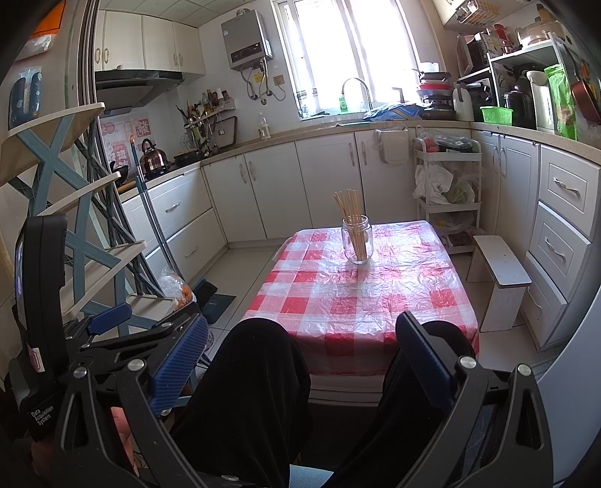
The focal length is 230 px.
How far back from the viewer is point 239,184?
156.7cm

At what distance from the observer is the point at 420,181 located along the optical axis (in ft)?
3.56

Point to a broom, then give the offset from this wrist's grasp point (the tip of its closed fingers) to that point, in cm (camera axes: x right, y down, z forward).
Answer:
(154, 225), offset (-68.5, -15.6, 78.2)

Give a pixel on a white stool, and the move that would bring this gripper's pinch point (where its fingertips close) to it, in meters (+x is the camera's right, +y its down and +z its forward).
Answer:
[499,270], offset (0.754, 0.038, 0.513)

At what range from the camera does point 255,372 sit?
294mm

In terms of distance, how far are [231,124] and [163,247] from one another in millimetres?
1383

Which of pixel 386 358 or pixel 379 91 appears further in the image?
pixel 379 91

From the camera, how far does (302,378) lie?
1.186ft

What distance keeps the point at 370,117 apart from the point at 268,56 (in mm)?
1028

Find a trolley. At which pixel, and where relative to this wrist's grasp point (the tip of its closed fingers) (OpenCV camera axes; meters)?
(447, 188), offset (0.720, -0.352, 0.829)

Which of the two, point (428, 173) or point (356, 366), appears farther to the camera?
point (428, 173)

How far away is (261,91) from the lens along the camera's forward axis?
5.327 ft

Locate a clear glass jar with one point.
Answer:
[357,244]

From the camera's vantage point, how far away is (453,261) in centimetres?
113.5

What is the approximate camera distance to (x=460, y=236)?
114.1cm

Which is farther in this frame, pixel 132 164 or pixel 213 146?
pixel 213 146

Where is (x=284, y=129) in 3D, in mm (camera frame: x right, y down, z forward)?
(-154, -1039, 1771)

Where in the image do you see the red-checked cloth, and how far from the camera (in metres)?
(376,297), 0.491 metres

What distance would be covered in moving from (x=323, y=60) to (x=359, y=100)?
49.3cm

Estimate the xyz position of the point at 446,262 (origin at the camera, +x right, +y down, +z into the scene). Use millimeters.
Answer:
(379, 29, 524)

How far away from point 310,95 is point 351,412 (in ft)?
7.01

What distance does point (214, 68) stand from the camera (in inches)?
61.13
